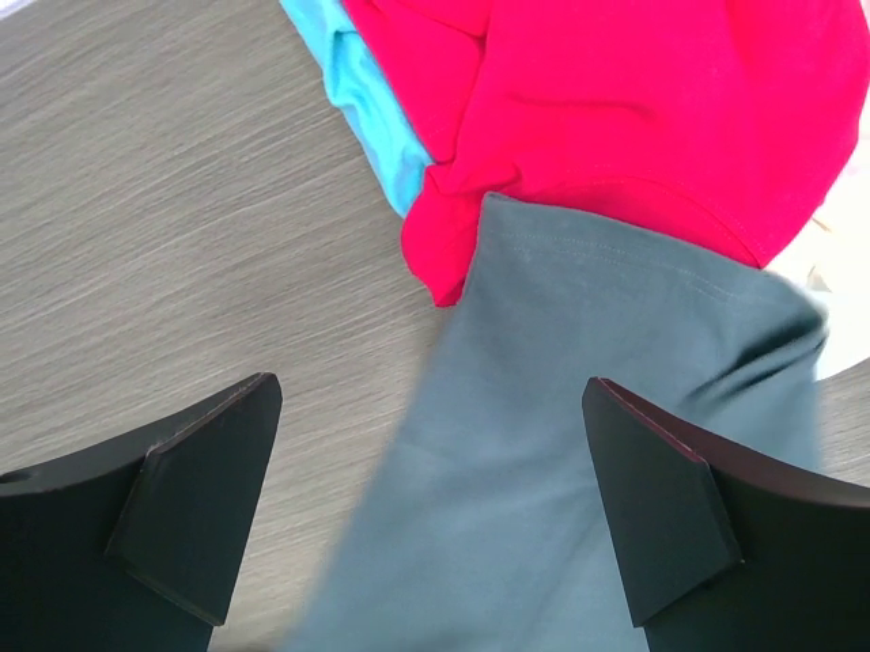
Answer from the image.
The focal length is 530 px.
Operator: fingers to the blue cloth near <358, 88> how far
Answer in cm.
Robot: 17.3 centimetres.
